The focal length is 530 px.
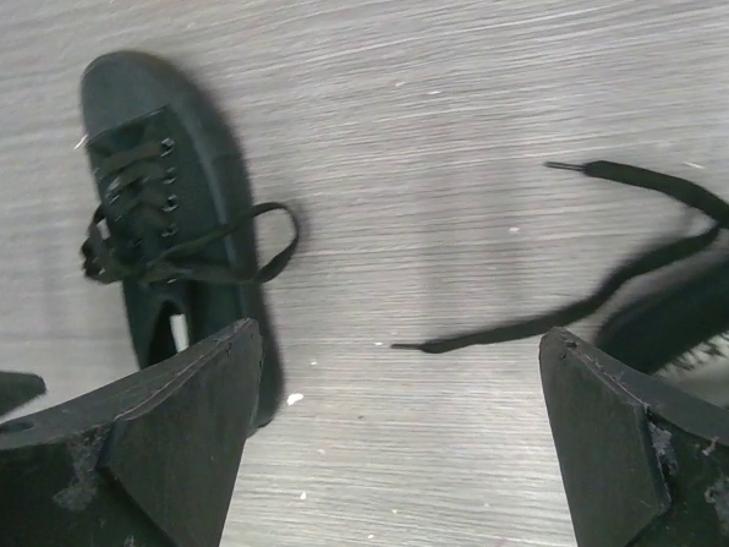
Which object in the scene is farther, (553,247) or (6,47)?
(6,47)

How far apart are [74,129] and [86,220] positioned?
6.7cm

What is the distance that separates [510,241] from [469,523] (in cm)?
16.4

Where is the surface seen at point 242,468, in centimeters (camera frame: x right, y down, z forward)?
(-8.0, 12.9, 35.6)

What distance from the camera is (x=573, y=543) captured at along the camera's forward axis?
11.03 inches

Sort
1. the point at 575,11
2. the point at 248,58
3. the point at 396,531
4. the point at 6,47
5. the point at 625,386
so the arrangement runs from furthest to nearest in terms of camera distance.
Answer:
the point at 6,47, the point at 248,58, the point at 396,531, the point at 575,11, the point at 625,386

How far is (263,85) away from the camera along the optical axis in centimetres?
34.1

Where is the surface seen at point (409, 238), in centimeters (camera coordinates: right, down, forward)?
(2.7, -2.1, 30.9)

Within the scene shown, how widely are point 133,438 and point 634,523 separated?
83 mm

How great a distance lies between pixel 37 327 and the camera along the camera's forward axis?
16.46 inches

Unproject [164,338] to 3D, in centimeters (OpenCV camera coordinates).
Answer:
(-12.4, 4.1, 34.2)

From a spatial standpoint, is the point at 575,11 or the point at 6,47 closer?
the point at 575,11

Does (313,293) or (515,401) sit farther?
(313,293)

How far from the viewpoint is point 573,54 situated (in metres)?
0.273

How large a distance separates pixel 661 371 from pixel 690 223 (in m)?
0.084

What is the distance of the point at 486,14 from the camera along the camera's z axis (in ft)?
0.947

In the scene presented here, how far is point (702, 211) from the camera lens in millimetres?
251

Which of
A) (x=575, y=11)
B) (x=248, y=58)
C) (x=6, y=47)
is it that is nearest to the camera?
(x=575, y=11)

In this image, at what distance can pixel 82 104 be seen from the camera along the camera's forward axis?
13.12 inches

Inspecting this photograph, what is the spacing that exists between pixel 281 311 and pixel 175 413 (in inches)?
9.57

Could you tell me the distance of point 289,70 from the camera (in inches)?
13.16

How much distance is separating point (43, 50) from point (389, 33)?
10.59 inches

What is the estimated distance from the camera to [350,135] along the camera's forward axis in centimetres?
32.1
